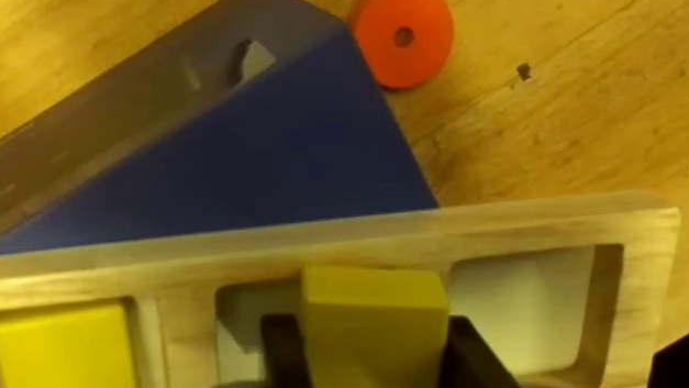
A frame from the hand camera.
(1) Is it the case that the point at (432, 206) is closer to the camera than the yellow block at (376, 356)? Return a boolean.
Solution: False
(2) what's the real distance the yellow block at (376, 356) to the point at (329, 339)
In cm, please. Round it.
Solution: 1 centimetre.
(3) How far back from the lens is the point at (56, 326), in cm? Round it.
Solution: 16 centimetres.
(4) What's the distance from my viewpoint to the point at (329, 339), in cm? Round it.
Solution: 16 centimetres.
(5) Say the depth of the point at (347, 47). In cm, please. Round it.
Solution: 17 centimetres.
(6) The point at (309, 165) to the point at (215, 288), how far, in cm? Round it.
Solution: 3 centimetres.
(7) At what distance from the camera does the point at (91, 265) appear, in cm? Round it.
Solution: 16 centimetres.
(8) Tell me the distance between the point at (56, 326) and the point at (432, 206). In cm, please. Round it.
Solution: 9 centimetres.
